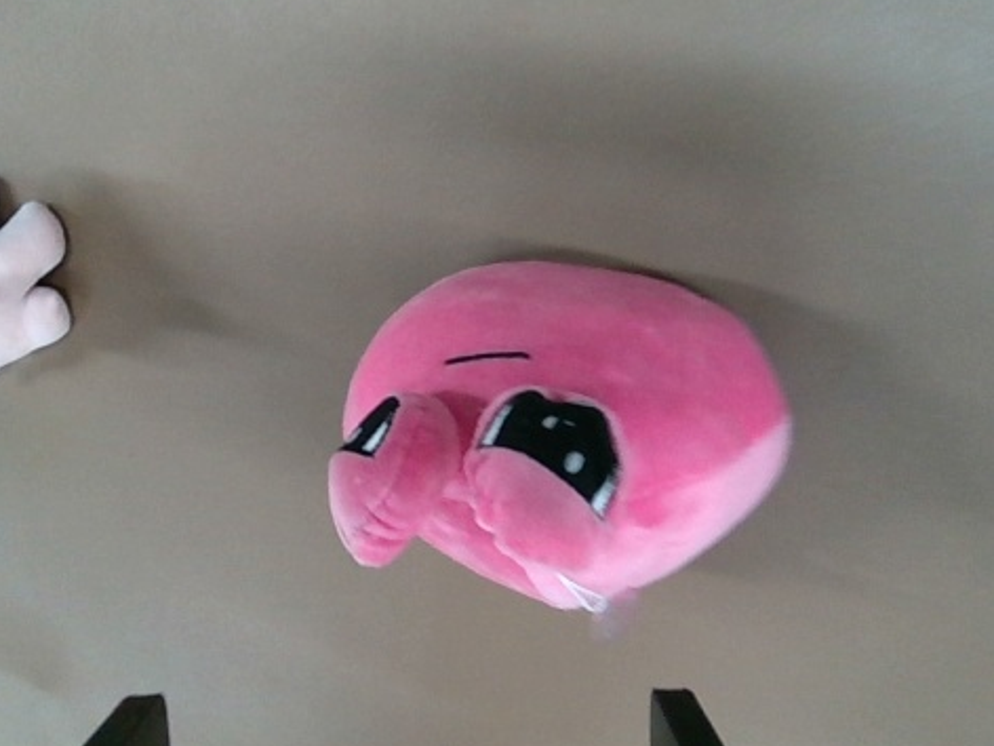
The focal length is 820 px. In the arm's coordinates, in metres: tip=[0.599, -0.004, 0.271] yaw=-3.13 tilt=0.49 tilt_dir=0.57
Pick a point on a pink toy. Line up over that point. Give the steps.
Pink toy: at (578, 426)
Going straight down, the gripper lands at: (549, 509)
Error right in the image ≈ 0.001 m
Error up in the image ≈ 0.017 m
Image right, in the arm's axes = (cos(yaw), sin(yaw)) = (cos(-3.13), sin(-3.13)) = (-1.000, -0.012)
Image up, in the arm's axes = (-sin(yaw), cos(yaw)) = (0.012, -1.000)
Move = error right × image right + error up × image up = 0.001 × (-1.000, -0.012) + 0.017 × (0.012, -1.000) = (-0.001, -0.017) m
Goal = tip + move = (0.599, -0.004) + (-0.001, -0.017) = (0.598, -0.021) m
Length of the move = √((-0.001)² + (-0.017)²) = 0.017 m
Lined up to begin with (within 0.02 m)? 0.017 < 0.02, so yes
